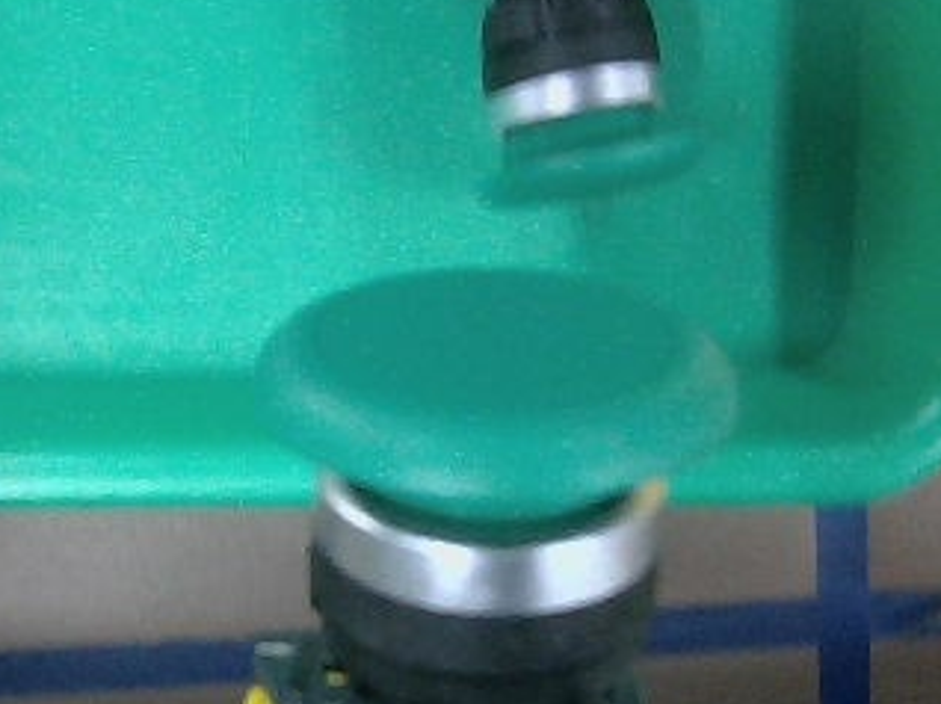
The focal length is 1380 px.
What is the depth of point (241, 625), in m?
0.269
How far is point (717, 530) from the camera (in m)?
0.265
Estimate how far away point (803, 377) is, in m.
0.253
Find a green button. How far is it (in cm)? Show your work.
Position in the image: (489, 380)
Opposite edges: (258, 394), (738, 394)
Span in the image = 738 - 258 = 480 px
True span ≈ 4.1 cm
Distance = focal length · true span / span in the image = 1380 · 4.1 / 480 = 11.8 cm
